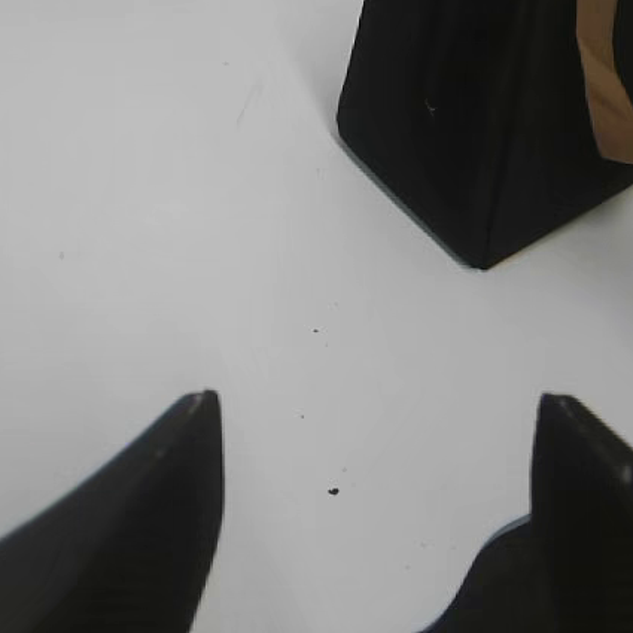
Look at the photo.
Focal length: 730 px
Which side of the fingers is the bag @ (513, 84) on, and how far over, in cm?
Answer: right: 7 centimeters
Say whether I should move up or down, in my camera's view, to point at the bag @ (513, 84).
Answer: up
